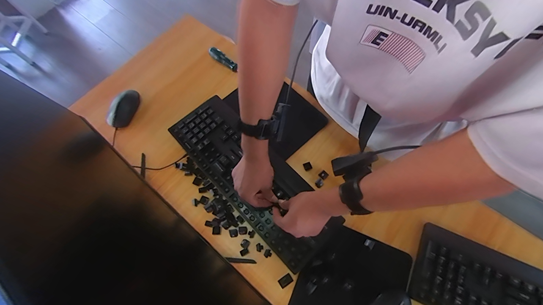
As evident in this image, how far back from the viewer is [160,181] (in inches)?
23.31

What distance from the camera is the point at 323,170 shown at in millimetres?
580

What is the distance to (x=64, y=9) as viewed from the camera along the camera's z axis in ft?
5.571

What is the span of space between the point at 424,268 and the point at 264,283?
1.005 ft

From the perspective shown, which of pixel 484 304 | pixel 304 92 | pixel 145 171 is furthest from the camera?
pixel 304 92

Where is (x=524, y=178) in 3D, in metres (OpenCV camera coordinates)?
(0.223, 0.023, 0.224)

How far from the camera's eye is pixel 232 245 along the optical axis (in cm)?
53.0

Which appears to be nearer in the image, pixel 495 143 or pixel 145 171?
pixel 495 143

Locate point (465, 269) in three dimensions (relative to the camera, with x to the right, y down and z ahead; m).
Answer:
(0.364, 0.220, 0.475)

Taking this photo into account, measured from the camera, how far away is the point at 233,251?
0.526m

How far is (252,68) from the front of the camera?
1.200 ft

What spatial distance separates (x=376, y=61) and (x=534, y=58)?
0.421ft

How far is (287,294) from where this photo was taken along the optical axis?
1.617 ft

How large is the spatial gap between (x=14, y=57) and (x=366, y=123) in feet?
6.915

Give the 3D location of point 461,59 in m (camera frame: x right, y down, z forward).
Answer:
(0.158, -0.077, 0.211)

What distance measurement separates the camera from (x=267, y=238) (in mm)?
526

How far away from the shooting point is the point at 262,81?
0.382 metres

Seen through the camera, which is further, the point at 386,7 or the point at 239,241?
the point at 239,241

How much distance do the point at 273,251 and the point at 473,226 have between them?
0.418 meters

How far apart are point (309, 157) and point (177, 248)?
350mm

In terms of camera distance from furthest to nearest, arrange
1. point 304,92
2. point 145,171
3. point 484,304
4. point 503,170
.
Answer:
point 304,92 > point 145,171 > point 484,304 > point 503,170

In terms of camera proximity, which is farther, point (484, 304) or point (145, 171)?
point (145, 171)

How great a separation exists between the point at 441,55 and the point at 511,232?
514mm
